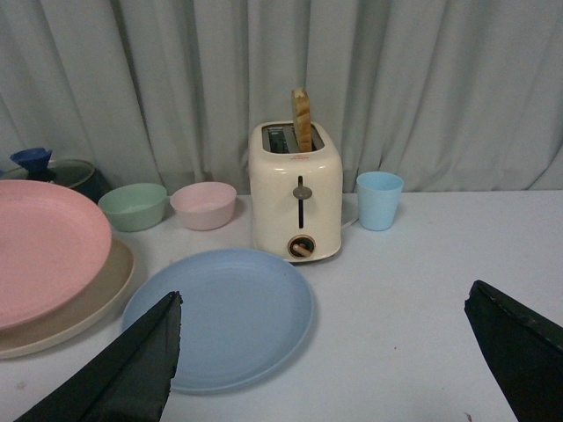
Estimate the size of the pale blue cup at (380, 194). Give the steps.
Actual size ≈ 10.4 cm
Endpoints: (380, 171), (380, 230)
Size in pixels = 230 − 171 = 59 px
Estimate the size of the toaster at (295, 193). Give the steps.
Actual size ≈ 18.5 cm
Endpoints: (295, 139), (295, 261)
Size in pixels = 261 − 139 = 122 px
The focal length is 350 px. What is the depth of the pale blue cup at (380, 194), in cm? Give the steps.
Depth = focal length × actual size ÷ size in pixels = 350 × 10.4 ÷ 59 = 61.7 cm
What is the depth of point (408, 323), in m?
0.426
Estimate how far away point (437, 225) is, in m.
0.613
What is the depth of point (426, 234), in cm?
59.3
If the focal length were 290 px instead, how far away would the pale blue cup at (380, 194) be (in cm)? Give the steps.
Depth = focal length × actual size ÷ size in pixels = 290 × 10.4 ÷ 59 = 51.1 cm
